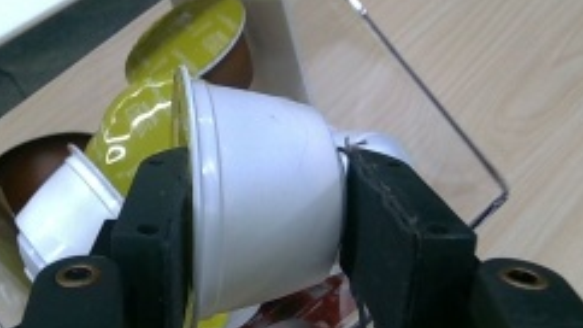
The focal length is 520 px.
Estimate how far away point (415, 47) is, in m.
0.441
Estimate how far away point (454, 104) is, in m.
0.402
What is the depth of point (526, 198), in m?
0.350
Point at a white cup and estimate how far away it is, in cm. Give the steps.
Location: (75, 201)
Edges: (27, 265), (100, 172)
Size in the image = sqrt((100 - 27)**2 + (265 - 172)**2) = 118 px
Real size ~ 3.3 cm
Depth = focal length * real size / size in the image = 520 * 3.3 / 118 = 14.5 cm
